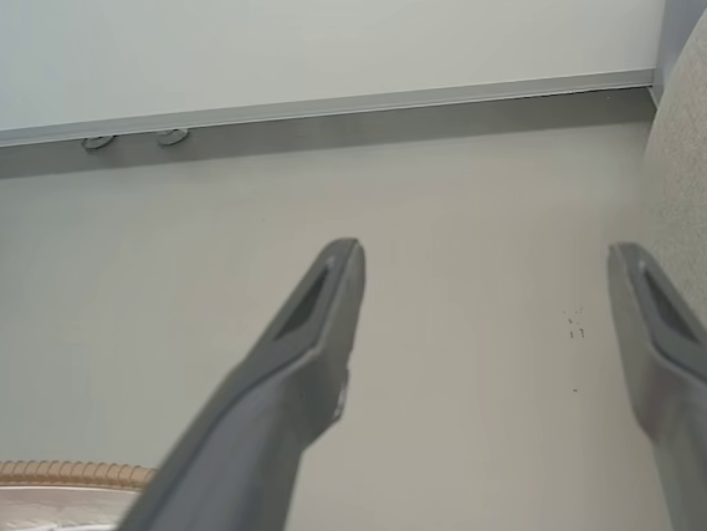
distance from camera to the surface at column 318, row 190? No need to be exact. I'd say 66 cm.
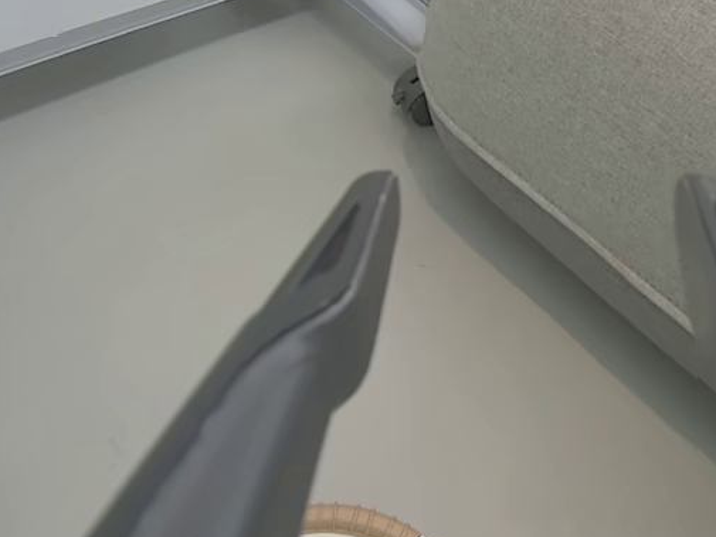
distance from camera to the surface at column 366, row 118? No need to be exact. I'd say 66 cm.
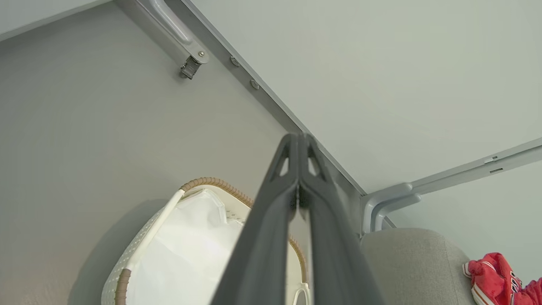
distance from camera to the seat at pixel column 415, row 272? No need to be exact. I'd say 60 cm.
